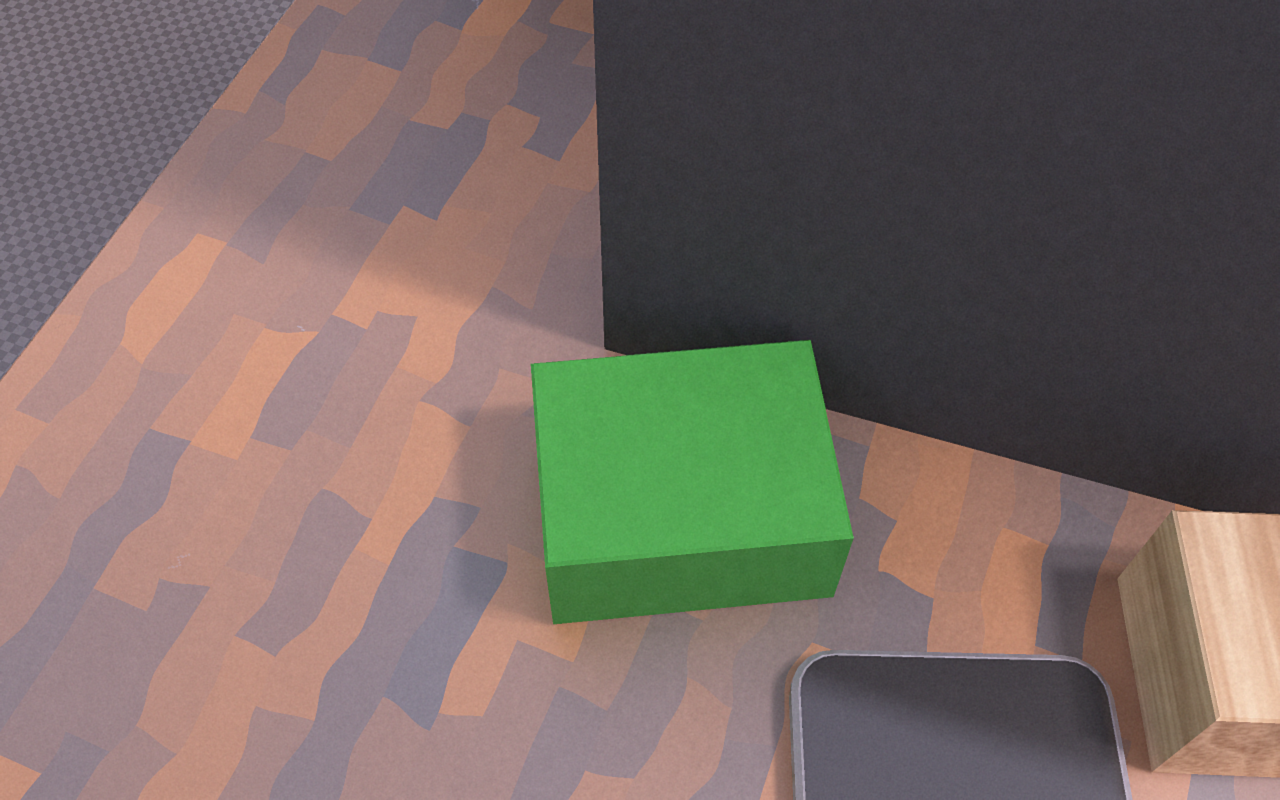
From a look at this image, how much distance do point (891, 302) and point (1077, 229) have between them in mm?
50

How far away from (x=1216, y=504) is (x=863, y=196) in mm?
133

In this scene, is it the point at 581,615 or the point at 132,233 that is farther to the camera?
the point at 132,233

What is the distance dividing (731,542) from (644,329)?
7.9 centimetres

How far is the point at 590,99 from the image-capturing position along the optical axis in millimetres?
406

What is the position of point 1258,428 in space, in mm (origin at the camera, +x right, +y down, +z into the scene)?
(145, 7, 293)

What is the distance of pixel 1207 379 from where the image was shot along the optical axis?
285mm

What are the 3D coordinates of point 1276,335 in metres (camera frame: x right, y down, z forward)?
(0.136, -0.014, 0.266)

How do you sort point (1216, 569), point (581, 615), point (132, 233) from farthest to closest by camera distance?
point (132, 233), point (581, 615), point (1216, 569)

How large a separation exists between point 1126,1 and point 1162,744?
16.7cm

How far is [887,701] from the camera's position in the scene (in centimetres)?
29.1

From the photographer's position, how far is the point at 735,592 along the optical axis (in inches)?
11.94

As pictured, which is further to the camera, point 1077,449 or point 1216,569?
point 1077,449

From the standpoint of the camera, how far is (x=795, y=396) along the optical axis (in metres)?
0.30

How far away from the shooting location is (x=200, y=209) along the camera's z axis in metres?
0.38

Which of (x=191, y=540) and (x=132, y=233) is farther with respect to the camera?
(x=132, y=233)

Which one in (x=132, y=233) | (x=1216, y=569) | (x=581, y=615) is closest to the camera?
(x=1216, y=569)

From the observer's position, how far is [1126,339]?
0.925 feet

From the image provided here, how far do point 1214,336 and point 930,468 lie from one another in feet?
0.28

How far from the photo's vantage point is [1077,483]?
331mm

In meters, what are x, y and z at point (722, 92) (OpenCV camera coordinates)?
(0.017, -0.064, 0.259)

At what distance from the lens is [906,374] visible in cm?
31.9

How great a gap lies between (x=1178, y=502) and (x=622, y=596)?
149mm
